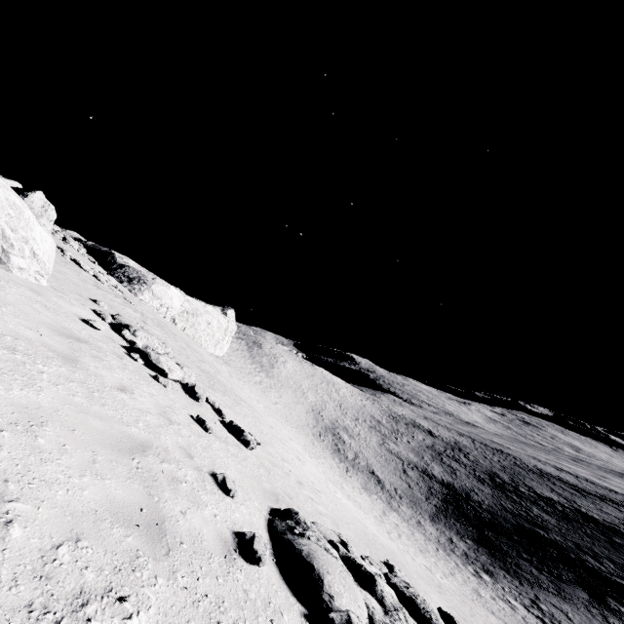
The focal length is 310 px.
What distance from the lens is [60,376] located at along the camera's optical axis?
16.7 ft

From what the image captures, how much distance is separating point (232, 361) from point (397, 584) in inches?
1838

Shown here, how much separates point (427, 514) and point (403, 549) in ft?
74.1

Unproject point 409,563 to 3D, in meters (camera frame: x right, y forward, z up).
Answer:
(5.87, 18.70, -15.05)

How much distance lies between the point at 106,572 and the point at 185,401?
767cm

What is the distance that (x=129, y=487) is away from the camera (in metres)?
3.77

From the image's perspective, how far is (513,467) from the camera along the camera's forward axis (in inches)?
2756

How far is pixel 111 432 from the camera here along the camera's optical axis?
4.66 m

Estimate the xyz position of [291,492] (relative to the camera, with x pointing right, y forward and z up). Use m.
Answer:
(-0.65, 9.69, -5.62)

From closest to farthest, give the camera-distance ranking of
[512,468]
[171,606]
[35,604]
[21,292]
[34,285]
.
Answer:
1. [35,604]
2. [171,606]
3. [21,292]
4. [34,285]
5. [512,468]

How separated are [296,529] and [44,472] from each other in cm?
446

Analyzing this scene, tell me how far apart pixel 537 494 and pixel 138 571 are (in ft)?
246

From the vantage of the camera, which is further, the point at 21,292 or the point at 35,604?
the point at 21,292

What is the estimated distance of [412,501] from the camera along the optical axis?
4344cm

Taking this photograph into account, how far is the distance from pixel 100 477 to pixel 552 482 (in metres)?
89.3

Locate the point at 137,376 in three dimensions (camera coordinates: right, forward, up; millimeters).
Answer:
(-4628, 8297, -1724)

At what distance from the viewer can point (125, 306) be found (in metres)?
19.2

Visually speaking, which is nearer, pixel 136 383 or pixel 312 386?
pixel 136 383

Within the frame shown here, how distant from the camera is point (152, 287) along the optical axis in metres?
35.6

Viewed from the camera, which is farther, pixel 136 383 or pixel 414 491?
pixel 414 491

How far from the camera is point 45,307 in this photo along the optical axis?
785 centimetres

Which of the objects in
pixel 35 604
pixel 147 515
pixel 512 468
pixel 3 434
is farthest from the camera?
pixel 512 468

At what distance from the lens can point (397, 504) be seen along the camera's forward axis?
4081 centimetres
